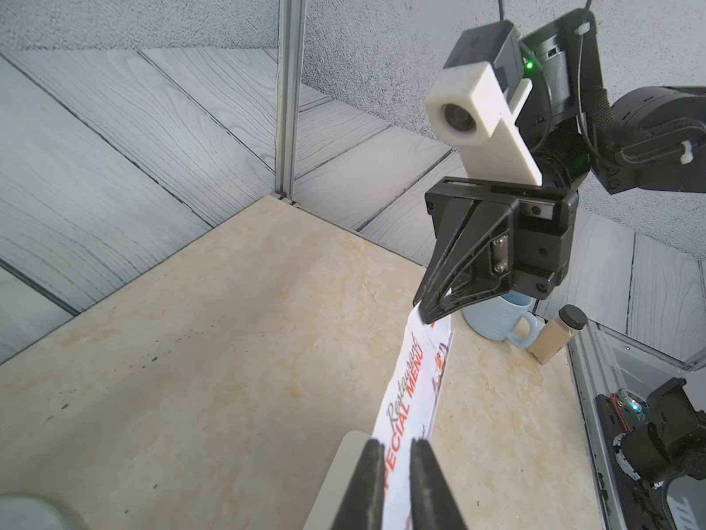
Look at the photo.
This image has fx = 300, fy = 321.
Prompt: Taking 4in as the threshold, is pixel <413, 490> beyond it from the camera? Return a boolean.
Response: false

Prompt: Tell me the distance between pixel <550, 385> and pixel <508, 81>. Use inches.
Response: 19.5in

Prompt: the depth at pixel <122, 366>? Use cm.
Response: 36.3cm

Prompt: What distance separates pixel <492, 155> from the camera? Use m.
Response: 0.171m

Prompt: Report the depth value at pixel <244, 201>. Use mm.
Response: 638mm

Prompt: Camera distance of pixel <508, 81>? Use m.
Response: 0.142m

